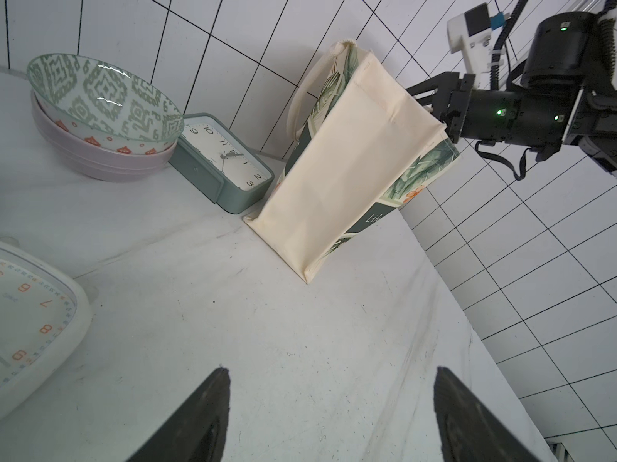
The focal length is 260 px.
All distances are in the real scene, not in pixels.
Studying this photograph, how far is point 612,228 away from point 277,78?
73.2 centimetres

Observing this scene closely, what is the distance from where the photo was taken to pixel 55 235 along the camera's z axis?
0.799 ft

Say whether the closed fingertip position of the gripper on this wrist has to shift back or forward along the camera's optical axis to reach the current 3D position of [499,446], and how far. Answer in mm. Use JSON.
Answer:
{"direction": "back", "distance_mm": 37}

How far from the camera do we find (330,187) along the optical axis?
1.103 feet

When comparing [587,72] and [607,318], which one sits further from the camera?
[607,318]

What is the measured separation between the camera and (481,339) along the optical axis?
0.666 m

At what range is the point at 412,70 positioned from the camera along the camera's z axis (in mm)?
544

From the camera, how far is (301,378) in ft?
0.962

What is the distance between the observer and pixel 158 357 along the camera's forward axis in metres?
0.232

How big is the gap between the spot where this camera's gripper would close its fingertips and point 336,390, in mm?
251

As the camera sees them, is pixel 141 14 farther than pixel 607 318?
No

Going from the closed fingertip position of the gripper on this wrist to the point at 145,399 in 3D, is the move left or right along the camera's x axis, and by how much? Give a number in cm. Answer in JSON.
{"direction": "left", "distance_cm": 13.2}

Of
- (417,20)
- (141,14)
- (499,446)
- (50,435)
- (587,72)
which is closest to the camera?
(499,446)

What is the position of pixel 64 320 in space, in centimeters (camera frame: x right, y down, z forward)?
(-16.0, 5.5, 18.3)

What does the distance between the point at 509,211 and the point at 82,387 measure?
2.708 ft

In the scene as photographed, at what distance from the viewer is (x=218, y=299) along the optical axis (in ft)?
0.964

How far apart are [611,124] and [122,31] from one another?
1.880 feet

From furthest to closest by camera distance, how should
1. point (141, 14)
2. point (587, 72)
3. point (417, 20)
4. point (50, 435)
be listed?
1. point (417, 20)
2. point (141, 14)
3. point (587, 72)
4. point (50, 435)

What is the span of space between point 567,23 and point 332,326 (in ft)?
1.374

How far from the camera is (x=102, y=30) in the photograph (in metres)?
0.348

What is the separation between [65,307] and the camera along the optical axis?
0.186 m

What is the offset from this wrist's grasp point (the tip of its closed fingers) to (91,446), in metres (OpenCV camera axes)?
(-0.150, 0.083, 0.087)

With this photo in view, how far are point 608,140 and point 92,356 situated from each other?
507 millimetres

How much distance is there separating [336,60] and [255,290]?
0.953 feet

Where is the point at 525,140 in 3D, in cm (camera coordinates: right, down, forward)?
(26.5, -10.4, 29.9)

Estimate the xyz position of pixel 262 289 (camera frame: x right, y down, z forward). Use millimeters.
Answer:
(-56, 70, 335)
